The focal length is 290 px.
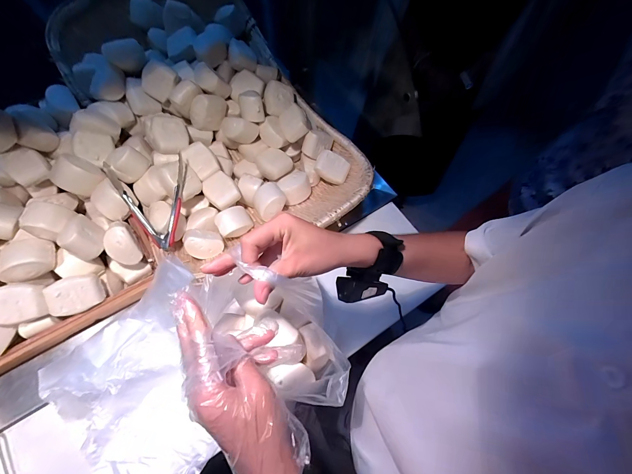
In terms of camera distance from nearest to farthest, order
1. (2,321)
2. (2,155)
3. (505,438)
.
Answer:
(505,438), (2,321), (2,155)

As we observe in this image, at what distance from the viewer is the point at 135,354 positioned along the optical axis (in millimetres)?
559

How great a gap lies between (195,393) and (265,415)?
0.188 feet

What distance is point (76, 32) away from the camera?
0.724 meters

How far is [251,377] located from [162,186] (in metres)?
0.536

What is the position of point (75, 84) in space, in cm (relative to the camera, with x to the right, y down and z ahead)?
(-57.8, -36.6, 69.7)

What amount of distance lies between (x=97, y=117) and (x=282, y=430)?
2.419 ft

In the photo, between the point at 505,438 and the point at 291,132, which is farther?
the point at 291,132

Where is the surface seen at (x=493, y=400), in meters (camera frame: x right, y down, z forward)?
(0.146, 0.134, 0.238)

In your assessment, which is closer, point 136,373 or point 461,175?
point 136,373

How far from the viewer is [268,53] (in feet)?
2.726

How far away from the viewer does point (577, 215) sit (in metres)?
0.260

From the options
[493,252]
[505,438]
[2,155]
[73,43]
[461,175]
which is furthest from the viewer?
[461,175]

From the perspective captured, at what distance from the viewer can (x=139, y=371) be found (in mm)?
556

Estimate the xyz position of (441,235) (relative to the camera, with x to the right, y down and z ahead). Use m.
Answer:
(0.174, -0.002, 0.402)

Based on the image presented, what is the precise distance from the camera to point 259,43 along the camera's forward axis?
0.834m

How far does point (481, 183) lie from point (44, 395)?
171.5cm

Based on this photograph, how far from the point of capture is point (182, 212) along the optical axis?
693 millimetres

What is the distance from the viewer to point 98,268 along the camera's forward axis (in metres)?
0.593

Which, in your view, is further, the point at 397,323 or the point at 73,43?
the point at 73,43

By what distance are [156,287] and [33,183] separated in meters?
0.362

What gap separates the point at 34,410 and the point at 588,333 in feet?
2.718

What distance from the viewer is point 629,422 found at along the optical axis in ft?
0.501
